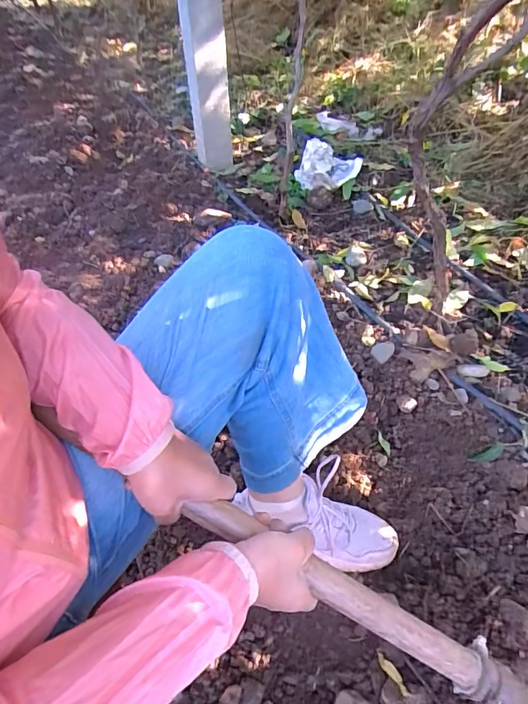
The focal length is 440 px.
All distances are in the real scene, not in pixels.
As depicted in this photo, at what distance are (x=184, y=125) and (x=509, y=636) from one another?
1.84m

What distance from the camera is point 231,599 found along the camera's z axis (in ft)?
1.14

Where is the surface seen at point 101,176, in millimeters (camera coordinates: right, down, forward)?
(-548, -595, 1504)

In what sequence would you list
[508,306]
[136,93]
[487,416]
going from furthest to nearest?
[136,93] → [508,306] → [487,416]

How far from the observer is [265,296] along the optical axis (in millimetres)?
456

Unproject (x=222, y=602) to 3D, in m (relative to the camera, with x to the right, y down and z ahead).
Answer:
(-0.032, 0.193, 0.343)

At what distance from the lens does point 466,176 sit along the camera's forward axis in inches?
54.83

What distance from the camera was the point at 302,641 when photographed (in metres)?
0.66

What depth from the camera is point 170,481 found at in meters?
0.39

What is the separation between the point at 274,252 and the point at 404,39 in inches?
68.84

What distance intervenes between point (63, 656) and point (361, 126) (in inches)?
69.76

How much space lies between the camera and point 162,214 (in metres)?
1.33

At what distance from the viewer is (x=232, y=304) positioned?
45.0cm

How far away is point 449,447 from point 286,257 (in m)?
0.57

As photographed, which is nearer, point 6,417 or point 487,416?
point 6,417

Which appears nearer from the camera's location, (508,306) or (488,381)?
(488,381)

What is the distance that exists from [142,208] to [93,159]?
16.80 inches

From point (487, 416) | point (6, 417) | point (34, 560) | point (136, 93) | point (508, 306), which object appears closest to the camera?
point (6, 417)

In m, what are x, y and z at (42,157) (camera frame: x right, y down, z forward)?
(-0.790, -0.693, 1.587)

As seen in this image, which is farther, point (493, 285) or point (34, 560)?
point (493, 285)

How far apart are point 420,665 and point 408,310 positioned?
70.9 centimetres

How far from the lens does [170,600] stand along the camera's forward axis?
339 mm

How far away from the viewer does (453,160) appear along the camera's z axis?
1.40 metres
